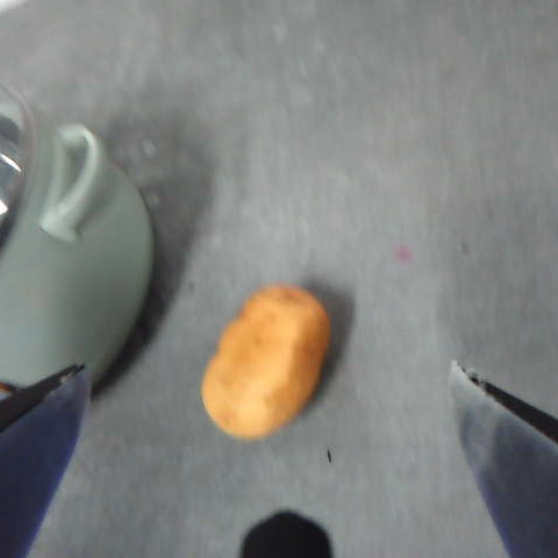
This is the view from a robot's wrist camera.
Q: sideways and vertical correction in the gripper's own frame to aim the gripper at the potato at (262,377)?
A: 9mm to the left, 80mm down
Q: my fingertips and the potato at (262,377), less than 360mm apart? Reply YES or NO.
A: YES
